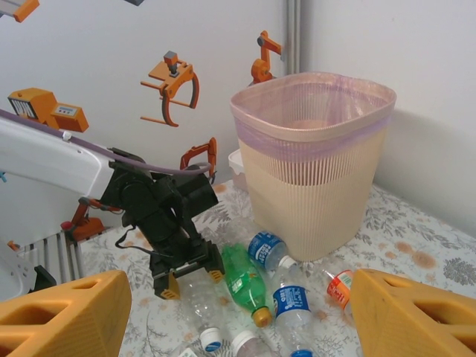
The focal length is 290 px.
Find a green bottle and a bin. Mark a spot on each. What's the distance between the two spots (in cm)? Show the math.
Green bottle: pixel (245, 282), depth ~ 49.8 cm
Bin: pixel (311, 129), depth ~ 40.6 cm
Offset across the image ~ 26.1 cm
Depth offset = 49.8 - 40.6 = 9.2 cm
Total distance = sqrt(offset across the image**2 + depth offset**2) = sqrt(26.1**2 + 9.2**2) = 27.7 cm
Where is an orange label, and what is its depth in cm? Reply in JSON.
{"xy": [339, 286], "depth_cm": 47.2}
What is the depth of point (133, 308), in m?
0.540
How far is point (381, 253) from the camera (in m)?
0.583
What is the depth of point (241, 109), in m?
0.496
